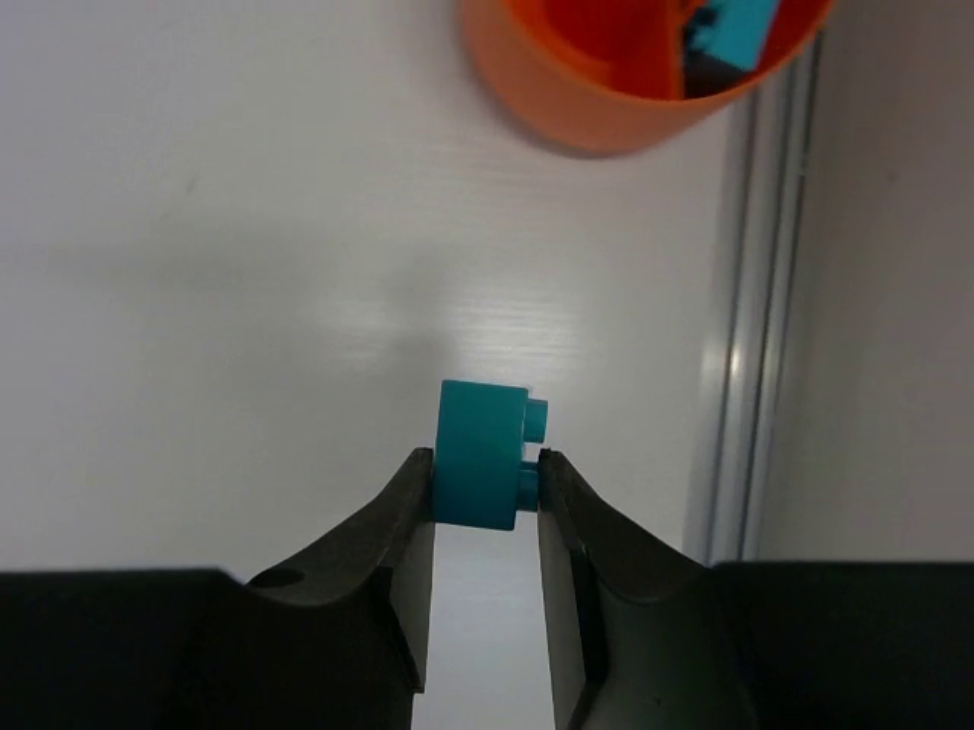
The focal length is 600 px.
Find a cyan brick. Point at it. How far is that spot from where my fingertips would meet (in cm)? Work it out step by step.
Where the fingertips would meet: at (486, 459), depth: about 14.9 cm
Cyan brick: at (480, 434), depth: about 13.5 cm
Ahead = object depth - fingertip depth = 13.5 - 14.9 = -1.4 cm
Right of the fingertips: about -0.1 cm
Down from the fingertips: about -0.8 cm
Distance = sqrt(ahead^2 + right^2 + down^2) = sqrt((-1.4)^2 + (-0.1)^2 + (-0.8)^2) = 1.6 cm
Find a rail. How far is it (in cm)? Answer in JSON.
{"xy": [746, 380], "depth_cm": 33.8}
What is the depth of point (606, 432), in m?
0.32
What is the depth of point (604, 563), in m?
0.08
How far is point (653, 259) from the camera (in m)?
0.32
